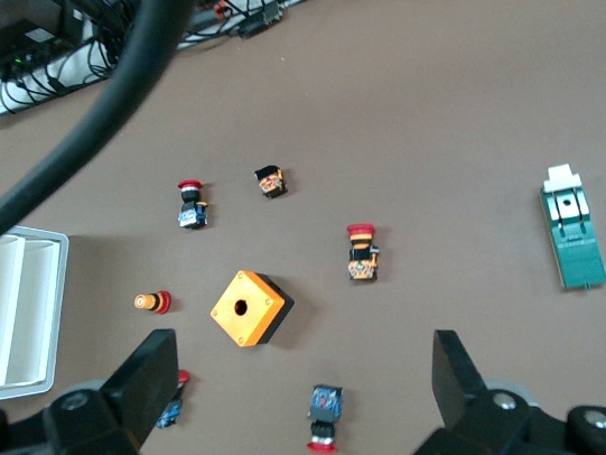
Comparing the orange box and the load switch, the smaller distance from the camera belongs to the load switch.
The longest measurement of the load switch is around fourteen centimetres.
